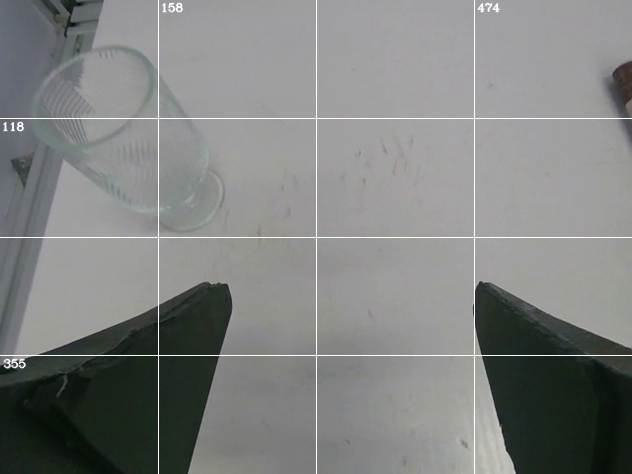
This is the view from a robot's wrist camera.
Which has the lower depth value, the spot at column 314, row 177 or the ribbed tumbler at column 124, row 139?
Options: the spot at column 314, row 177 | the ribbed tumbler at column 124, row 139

the ribbed tumbler at column 124, row 139

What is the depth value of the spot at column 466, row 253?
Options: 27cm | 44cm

27cm

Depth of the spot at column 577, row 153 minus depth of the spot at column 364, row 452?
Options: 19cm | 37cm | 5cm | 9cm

5cm

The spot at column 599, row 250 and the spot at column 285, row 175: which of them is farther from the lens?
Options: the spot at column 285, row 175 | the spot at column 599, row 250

the spot at column 285, row 175

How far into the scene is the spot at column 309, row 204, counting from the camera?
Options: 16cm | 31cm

31cm

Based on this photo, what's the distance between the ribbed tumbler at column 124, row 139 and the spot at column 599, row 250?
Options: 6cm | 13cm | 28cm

28cm

